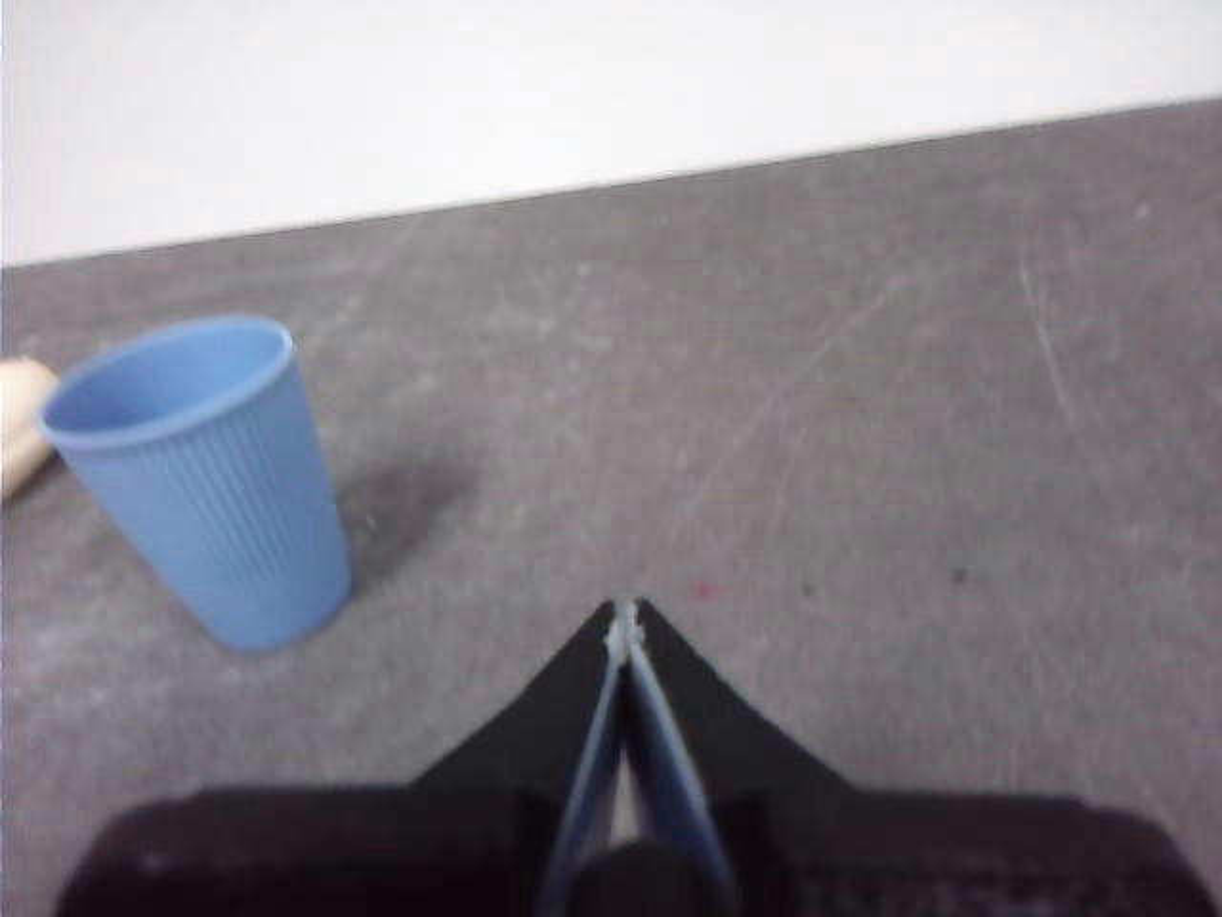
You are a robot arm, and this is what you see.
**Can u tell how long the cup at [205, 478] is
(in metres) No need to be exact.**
0.12 m

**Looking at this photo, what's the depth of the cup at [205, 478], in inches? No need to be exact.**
10 in

